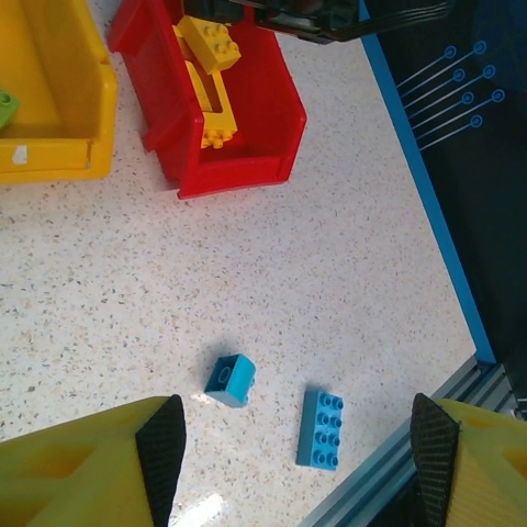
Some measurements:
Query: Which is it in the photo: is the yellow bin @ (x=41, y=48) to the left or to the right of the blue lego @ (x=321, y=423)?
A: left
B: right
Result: A
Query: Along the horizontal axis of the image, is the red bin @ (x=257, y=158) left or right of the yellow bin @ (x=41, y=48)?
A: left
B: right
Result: B
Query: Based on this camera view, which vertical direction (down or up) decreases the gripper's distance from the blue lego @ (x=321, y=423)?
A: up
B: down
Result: B
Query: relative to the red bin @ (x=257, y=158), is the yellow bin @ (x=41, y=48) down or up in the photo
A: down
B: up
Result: B
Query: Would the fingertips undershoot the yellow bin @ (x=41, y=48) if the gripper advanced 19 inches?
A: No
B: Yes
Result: A
